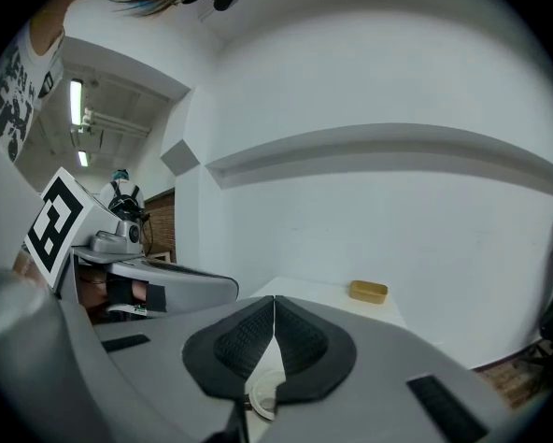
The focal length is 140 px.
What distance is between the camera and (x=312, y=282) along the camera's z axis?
705mm

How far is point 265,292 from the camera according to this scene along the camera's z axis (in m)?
0.61

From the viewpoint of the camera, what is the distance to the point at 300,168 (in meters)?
0.75

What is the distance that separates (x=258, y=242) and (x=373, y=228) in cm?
64.6

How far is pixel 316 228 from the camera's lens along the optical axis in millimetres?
713

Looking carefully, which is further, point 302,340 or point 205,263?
point 205,263

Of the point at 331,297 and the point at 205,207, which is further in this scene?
the point at 205,207

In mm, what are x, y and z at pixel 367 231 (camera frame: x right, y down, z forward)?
(427, 44, 595)

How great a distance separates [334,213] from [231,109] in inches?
37.05

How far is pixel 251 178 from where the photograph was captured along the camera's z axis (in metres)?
0.90

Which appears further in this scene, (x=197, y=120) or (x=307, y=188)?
(x=197, y=120)

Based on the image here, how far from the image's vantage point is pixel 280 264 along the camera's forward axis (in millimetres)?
810

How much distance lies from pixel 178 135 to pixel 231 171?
45.5 centimetres

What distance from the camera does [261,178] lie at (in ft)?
2.84

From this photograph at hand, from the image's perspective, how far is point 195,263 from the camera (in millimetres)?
900

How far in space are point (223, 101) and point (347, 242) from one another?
126.2 centimetres

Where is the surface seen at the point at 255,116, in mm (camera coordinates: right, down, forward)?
(-119, -604, 700)

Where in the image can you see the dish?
(368, 291)
